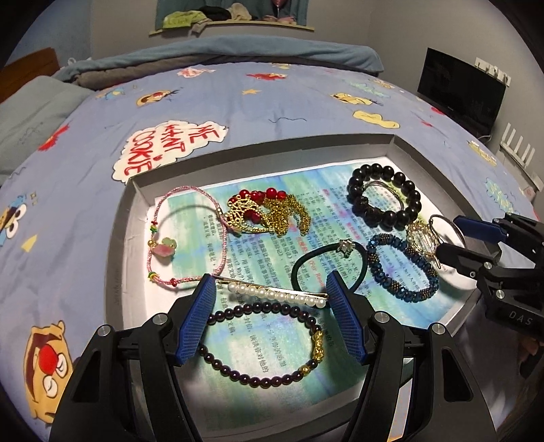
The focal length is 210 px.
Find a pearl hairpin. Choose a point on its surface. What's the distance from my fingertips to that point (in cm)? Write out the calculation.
Where the fingertips would meet: pixel (271, 279), depth ≈ 13.1 cm
Pearl hairpin: pixel (275, 294), depth ≈ 11.6 cm
Ahead = object depth − fingertip depth = 11.6 − 13.1 = -1.5 cm
Right of the fingertips ≈ 0.3 cm
Down from the fingertips ≈ 0.5 cm
Distance = √(ahead² + right² + down²) = √((-1.5)² + 0.3² + 0.5²) = 1.6 cm
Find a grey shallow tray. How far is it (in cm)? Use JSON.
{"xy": [306, 143], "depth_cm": 18.7}
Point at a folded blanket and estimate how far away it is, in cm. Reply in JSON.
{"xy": [238, 51], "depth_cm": 72.2}
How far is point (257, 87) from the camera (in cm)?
42.9
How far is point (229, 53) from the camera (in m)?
0.717
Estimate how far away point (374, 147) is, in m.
0.216
